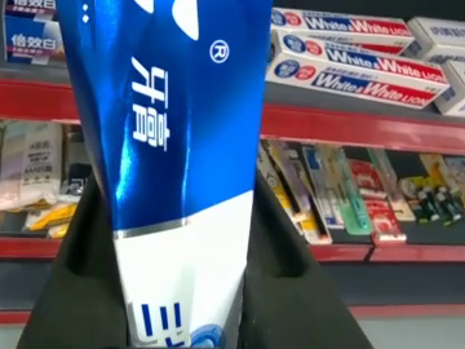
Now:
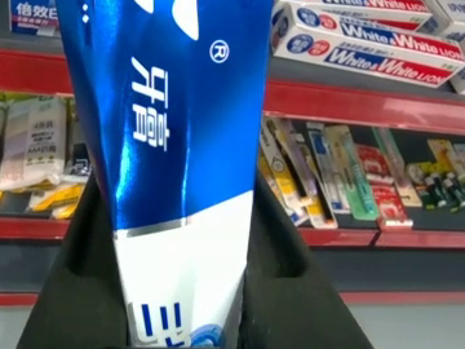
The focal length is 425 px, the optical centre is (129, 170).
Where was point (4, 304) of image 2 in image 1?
[1, 322]
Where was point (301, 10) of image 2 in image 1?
[287, 37]
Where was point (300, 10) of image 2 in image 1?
[286, 37]
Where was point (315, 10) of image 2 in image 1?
[301, 37]
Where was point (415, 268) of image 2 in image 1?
[411, 281]
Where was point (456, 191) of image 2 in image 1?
[449, 205]
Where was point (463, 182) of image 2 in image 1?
[455, 196]
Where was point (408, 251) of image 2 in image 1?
[404, 265]
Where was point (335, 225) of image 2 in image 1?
[329, 240]
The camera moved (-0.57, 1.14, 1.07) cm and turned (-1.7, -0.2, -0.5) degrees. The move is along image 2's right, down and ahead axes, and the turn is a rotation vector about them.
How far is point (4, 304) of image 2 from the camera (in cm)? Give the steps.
Match in image 1: (1, 322)
Lens distortion: small
Without the rotation = (1, 322) rotated by (1.7, 0.2, 0.5) degrees = (3, 307)
Shift in y = 307 - 304 = 3 px, too small to triangulate
Depth by eye ≈ 110.3 cm
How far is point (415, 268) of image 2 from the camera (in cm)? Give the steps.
Match in image 1: (411, 281)
Lens distortion: small
Without the rotation = (411, 281) rotated by (1.7, 0.2, 0.5) degrees = (410, 270)
Shift in x = 410 - 415 = -5 px, too small to triangulate
Depth by eye ≈ 130.3 cm
